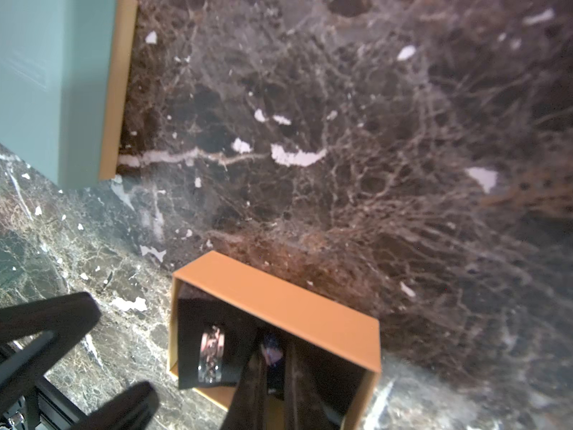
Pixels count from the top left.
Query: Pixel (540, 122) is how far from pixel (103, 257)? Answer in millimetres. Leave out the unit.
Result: 202
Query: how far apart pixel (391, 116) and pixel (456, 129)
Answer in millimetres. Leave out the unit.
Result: 18
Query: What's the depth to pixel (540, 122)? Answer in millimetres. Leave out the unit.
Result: 69
